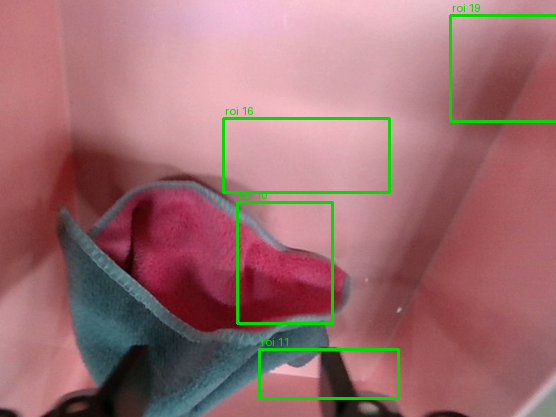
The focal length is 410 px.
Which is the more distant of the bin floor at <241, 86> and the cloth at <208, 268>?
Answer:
The cloth
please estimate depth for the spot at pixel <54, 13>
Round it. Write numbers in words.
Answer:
Seventeen centimetres
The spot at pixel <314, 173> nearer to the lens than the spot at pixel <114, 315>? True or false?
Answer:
False
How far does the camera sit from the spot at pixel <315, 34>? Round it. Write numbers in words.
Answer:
Nineteen centimetres
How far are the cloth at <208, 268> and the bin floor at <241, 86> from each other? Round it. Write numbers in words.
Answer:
Ten centimetres
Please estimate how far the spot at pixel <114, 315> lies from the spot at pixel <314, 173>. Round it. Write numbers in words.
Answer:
Twelve centimetres
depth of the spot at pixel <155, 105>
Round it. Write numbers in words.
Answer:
Twenty centimetres
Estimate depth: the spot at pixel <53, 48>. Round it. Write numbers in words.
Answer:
Eighteen centimetres
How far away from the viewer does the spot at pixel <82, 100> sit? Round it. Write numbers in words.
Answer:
Twenty centimetres
